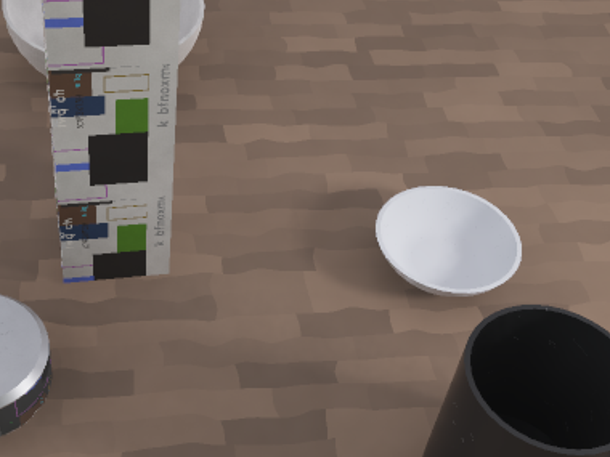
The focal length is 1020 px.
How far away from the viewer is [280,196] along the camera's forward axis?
0.710m

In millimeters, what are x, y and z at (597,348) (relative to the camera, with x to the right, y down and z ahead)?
(150, 62, 533)

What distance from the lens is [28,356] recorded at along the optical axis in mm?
547

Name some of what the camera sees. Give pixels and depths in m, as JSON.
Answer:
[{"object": "box", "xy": [111, 90], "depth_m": 0.530}, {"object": "bowl", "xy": [448, 241], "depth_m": 0.694}, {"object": "mug", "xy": [553, 404], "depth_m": 0.578}]

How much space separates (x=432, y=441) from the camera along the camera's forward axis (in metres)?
0.551

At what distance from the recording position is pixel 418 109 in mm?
796

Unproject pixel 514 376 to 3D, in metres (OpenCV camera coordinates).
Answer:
(0.116, 0.082, 0.573)

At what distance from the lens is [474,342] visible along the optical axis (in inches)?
20.36

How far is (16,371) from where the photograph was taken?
540 millimetres

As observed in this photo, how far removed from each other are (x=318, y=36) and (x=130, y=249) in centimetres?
30.8

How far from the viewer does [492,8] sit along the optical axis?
0.907 metres

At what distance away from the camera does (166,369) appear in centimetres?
59.6
